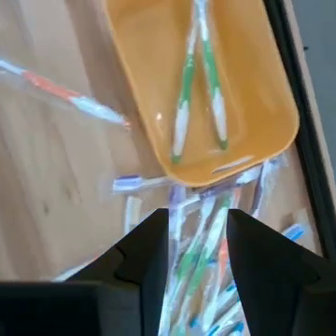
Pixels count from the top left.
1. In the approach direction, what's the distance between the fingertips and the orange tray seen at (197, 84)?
Approx. 268 mm
